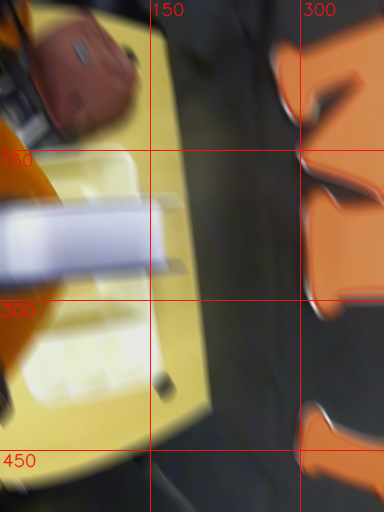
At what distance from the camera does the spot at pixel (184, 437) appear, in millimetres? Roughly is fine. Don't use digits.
six hundred eighty-eight millimetres

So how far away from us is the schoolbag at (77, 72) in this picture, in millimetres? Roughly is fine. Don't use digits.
three hundred seventy-two millimetres

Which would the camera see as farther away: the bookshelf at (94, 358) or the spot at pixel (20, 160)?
the bookshelf at (94, 358)

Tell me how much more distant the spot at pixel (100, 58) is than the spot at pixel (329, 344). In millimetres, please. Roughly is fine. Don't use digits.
eighty-eight millimetres

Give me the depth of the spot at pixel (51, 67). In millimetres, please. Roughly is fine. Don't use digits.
three hundred forty millimetres

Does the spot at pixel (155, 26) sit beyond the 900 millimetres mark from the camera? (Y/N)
N

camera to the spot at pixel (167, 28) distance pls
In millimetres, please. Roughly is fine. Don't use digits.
five hundred thirty-four millimetres

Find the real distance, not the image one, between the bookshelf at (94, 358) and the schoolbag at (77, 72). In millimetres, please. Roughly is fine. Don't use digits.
four hundred ninety-five millimetres

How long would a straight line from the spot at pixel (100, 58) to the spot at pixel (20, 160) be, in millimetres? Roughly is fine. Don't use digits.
four hundred seventy-eight millimetres

